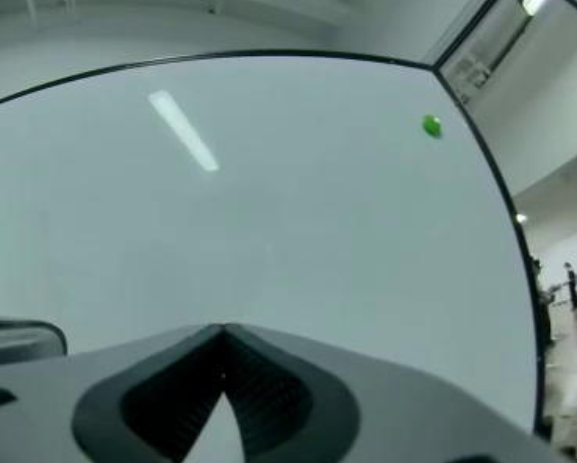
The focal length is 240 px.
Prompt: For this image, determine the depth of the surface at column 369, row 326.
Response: 203 millimetres

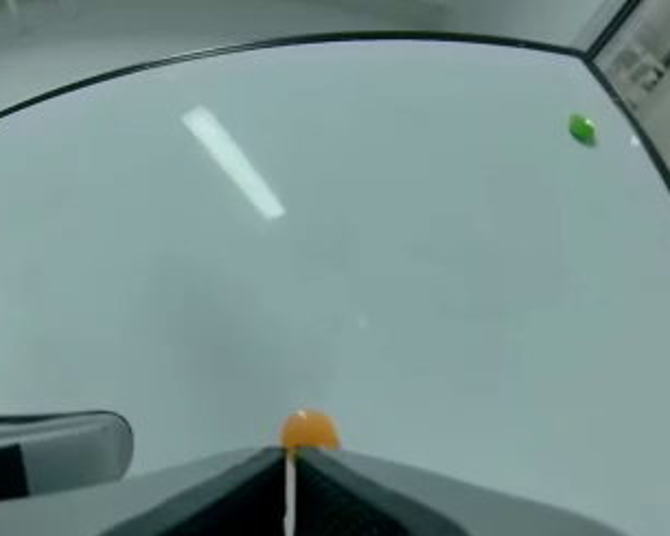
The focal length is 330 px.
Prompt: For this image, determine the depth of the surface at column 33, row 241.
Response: 225 millimetres

